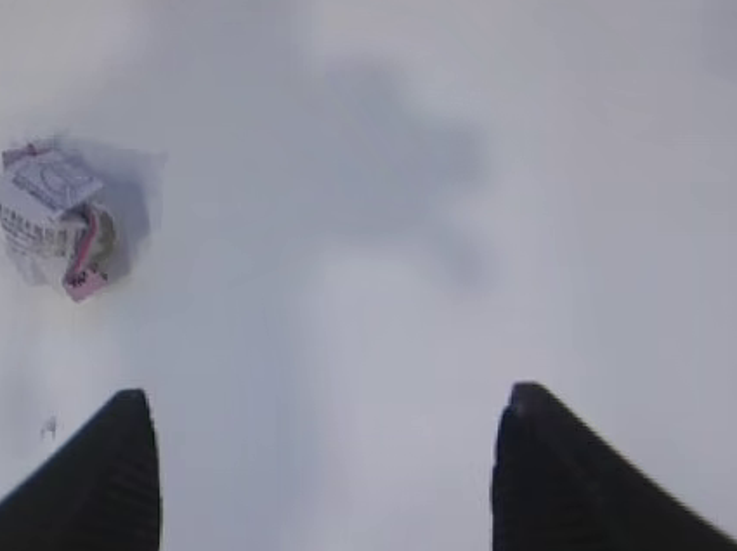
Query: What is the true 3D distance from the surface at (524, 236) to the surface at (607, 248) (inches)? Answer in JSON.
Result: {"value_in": 1.1}
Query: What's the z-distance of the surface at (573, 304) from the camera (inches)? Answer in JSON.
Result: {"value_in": 11.8}
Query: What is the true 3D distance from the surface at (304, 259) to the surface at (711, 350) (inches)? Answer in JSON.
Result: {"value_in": 5.6}
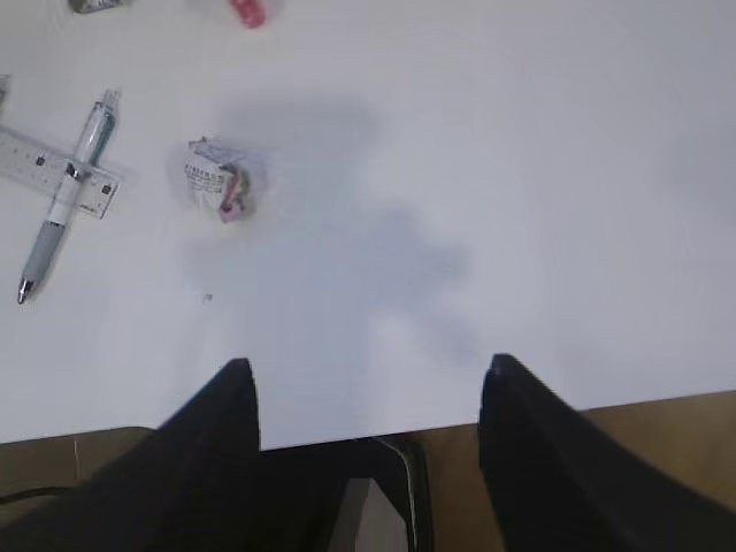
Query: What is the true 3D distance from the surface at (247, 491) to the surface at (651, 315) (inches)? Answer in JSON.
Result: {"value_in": 11.3}
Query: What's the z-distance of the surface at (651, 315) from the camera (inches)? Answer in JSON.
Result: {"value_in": 13.0}
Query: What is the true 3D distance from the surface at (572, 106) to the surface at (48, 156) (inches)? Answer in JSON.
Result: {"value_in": 13.2}
